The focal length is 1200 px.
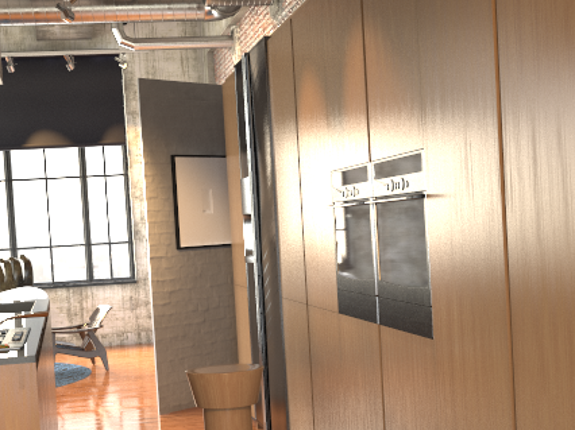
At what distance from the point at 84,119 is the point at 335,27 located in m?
12.3

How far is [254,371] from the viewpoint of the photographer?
20.1 ft

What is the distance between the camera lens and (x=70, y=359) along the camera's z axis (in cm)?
1656

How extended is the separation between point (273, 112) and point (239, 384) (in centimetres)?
279

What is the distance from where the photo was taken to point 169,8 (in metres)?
14.2

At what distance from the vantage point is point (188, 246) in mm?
11426

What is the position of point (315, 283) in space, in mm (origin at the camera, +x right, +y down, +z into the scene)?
(169, 421, 7287)

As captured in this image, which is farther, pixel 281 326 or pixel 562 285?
pixel 281 326

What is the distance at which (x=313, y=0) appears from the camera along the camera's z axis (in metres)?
6.90

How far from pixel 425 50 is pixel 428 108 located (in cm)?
23

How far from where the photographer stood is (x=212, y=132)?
11833 mm

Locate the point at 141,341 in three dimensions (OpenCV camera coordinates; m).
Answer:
(-2.26, 1.95, 18.32)

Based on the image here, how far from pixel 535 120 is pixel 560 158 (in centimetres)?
23

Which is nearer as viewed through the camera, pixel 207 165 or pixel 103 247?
pixel 207 165

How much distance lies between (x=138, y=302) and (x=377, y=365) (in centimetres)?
1273

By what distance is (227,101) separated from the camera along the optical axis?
1057cm

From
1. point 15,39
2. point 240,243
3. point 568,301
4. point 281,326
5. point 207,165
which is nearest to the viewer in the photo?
point 568,301

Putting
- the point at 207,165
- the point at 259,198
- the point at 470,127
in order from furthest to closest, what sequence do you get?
the point at 207,165, the point at 259,198, the point at 470,127

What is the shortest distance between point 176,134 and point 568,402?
8.12 m

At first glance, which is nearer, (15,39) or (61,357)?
(61,357)

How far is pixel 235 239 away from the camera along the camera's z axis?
10574mm

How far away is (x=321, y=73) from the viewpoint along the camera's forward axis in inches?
267

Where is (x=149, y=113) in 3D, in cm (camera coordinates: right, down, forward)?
(-128, -93, 1115)
